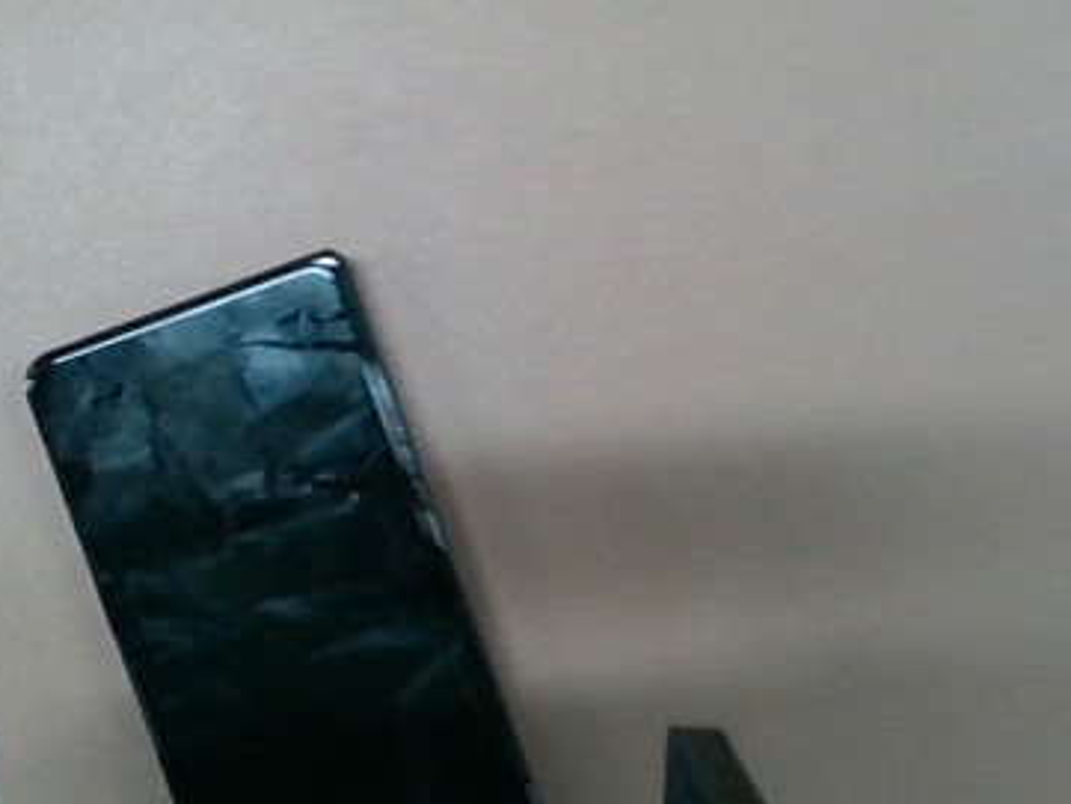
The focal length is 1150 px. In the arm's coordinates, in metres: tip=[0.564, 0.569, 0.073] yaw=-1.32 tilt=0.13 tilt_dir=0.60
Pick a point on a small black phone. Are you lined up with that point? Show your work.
Small black phone: pixel (223, 434)
Where the gripper would land: (374, 631)
Gap right in the picture ≈ -0.031 m
Gap up in the picture ≈ 0.041 m
Picture right, in the arm's axes = (cos(yaw), sin(yaw)) = (cos(-1.32), sin(-1.32)) = (0.248, -0.969)
Picture up, in the arm's axes = (-sin(yaw), cos(yaw)) = (0.969, 0.248)
Move = gap right × picture right + gap up × picture up = -0.031 × (0.248, -0.969) + 0.041 × (0.969, 0.248) = (0.032, 0.040) m
Target = tip + move = (0.564, 0.569) + (0.032, 0.040) = (0.596, 0.609) m
Distance to move = √(0.032² + 0.040²) = 0.051 m
Lined up (within 0.02 m)? 0.051 ≥ 0.02, so no
